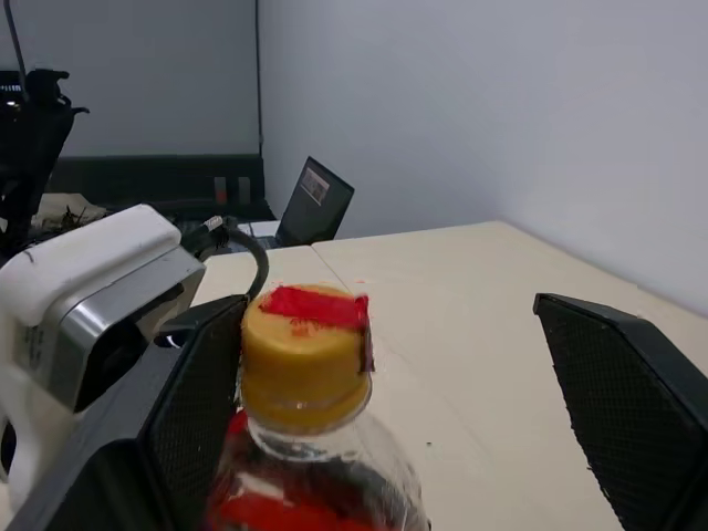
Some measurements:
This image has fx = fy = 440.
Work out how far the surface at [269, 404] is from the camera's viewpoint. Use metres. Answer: It's about 0.09 metres away.
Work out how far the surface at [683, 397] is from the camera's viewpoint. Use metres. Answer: It's about 0.06 metres away.
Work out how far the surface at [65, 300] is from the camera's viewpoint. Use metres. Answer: It's about 0.10 metres away.
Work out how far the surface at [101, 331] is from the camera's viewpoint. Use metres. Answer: It's about 0.10 metres away.
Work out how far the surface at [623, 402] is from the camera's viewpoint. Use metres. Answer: It's about 0.07 metres away.
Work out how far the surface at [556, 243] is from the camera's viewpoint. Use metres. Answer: It's about 0.75 metres away.
